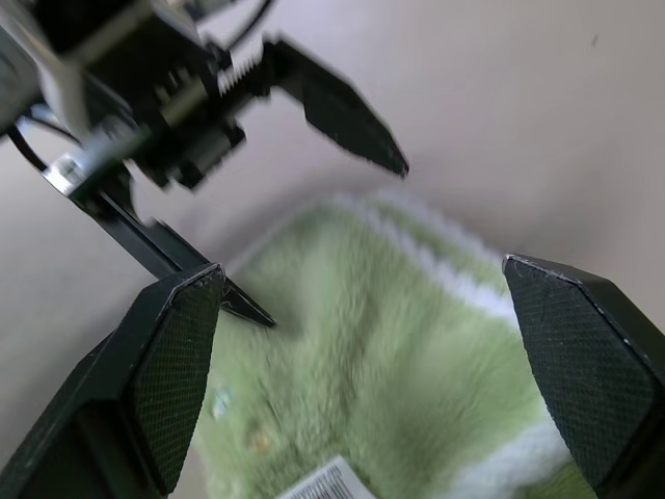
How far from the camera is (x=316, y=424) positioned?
144 mm

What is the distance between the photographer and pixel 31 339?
259 millimetres

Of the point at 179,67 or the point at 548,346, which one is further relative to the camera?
the point at 179,67

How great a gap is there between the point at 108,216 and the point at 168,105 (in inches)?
1.69

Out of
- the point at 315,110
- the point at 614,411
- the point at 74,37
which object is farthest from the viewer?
the point at 315,110

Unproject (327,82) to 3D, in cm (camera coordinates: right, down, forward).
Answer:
(0.0, -6.6, 16.1)

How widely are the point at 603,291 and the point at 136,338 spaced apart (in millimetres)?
80

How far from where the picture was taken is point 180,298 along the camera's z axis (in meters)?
0.08

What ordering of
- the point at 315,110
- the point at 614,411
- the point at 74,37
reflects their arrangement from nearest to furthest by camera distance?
the point at 614,411 → the point at 74,37 → the point at 315,110

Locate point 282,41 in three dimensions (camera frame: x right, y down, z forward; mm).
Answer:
(-18, -83, 162)

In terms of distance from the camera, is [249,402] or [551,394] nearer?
[551,394]

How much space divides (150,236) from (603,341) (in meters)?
0.13

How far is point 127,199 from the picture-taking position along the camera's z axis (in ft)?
0.46

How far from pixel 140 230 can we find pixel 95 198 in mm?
18

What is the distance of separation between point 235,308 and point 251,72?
0.296ft

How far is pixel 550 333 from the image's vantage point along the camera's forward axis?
8.3 cm

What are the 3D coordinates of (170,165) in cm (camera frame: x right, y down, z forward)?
(-5.9, -3.2, 15.4)

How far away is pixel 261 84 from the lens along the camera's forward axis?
0.16m

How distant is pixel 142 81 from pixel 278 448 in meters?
0.13

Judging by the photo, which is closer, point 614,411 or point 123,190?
point 614,411

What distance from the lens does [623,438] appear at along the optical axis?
62mm

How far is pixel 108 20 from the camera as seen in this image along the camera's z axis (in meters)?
0.12

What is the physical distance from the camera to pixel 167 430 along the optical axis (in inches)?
2.70
